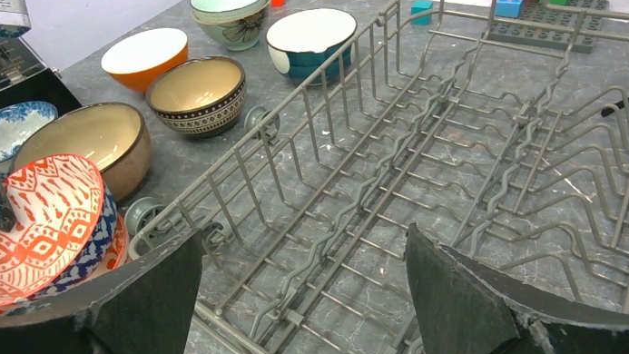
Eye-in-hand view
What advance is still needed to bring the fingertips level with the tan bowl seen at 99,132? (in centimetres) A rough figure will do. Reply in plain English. Roughly 24 cm ahead of the tips.
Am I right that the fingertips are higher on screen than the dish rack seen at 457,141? No.
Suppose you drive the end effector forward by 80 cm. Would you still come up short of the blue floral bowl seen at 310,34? No
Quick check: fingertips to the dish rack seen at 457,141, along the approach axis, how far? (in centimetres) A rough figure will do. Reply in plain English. Something like 21 cm.
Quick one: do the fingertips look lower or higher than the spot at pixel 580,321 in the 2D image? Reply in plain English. The fingertips are higher in the 2D image.
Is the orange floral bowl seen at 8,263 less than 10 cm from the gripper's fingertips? No
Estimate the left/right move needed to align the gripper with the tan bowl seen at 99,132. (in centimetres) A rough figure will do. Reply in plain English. Close to 23 cm left.
